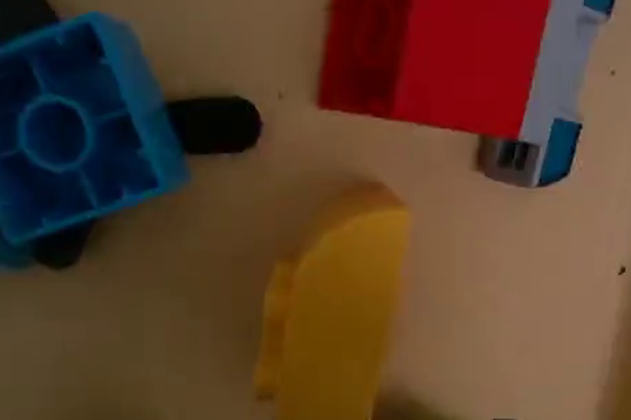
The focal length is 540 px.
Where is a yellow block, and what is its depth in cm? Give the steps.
Pixel: (340, 336)
Opposite edges: (262, 329), (386, 354)
Size in the image = √((386 - 262)² + (354 - 329)²) = 126 px
Physical size ≈ 2.5 cm
Distance = focal length × physical size / size in the image = 540 × 2.5 / 126 = 10.7 cm
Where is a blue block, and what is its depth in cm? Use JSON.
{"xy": [58, 130], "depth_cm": 9.9}
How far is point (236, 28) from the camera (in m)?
0.12
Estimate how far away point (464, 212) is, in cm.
12.8
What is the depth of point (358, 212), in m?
0.10
